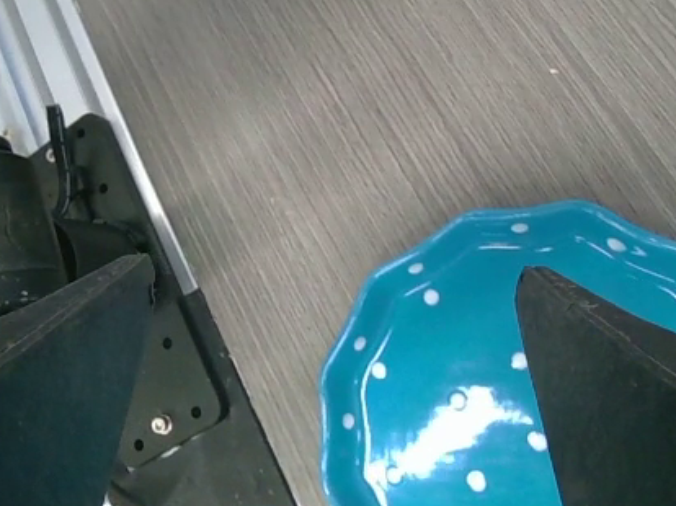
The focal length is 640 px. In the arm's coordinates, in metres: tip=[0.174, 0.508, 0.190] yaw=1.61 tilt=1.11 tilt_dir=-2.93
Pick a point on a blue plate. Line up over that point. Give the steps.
Blue plate: at (436, 466)
Going straight down, the gripper lands at: (451, 307)
Error right in the picture ≈ -0.010 m
Error up in the picture ≈ -0.071 m
Picture right, in the arm's axes = (cos(yaw), sin(yaw)) = (cos(1.61), sin(1.61)) = (-0.039, 0.999)
Picture up, in the arm's axes = (-sin(yaw), cos(yaw)) = (-0.999, -0.039)
Move = error right × picture right + error up × picture up = -0.010 × (-0.039, 0.999) + (-0.071) × (-0.999, -0.039) = (0.071, -0.007) m
New position = tip + move = (0.174, 0.508) + (0.071, -0.007) = (0.245, 0.501) m
Length of the move = √(0.071² + (-0.007)²) = 0.071 m
Already lined up (within 0.02 m)? 0.071 ≥ 0.02, so no
